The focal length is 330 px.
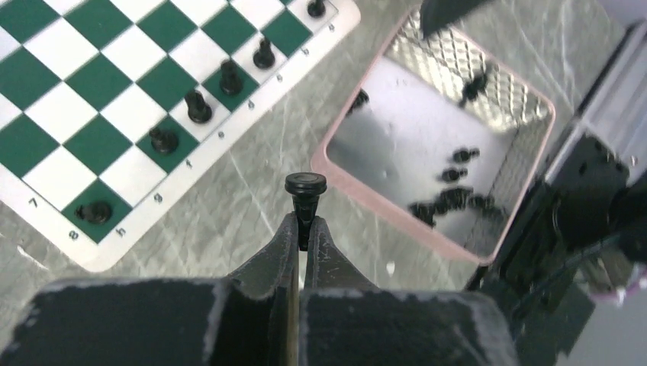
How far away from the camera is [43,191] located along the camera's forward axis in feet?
0.82

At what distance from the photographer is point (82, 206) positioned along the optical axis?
9.64 inches

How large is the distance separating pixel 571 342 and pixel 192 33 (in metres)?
0.48

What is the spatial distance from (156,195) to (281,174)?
104mm

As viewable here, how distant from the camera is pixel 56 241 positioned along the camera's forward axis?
0.25 m

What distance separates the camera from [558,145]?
14.37 inches

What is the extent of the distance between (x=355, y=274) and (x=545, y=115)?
0.32 metres

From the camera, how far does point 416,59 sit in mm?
333

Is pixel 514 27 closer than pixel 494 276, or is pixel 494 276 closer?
pixel 494 276

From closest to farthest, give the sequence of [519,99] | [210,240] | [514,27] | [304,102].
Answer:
[210,240]
[304,102]
[519,99]
[514,27]

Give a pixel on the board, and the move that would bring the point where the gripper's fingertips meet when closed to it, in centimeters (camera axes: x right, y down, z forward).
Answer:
[99,146], offset (-17.3, -4.9, 11.2)

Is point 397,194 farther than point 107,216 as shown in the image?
Yes

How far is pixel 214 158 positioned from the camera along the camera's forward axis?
0.28 metres

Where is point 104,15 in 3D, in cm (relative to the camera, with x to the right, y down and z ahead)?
(-18.3, -14.2, 27.3)

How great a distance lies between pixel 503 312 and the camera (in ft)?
1.06

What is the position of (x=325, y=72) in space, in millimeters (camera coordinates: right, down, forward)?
(3, -107, 313)

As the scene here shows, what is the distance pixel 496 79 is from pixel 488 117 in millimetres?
40

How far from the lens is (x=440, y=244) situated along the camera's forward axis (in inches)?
11.02
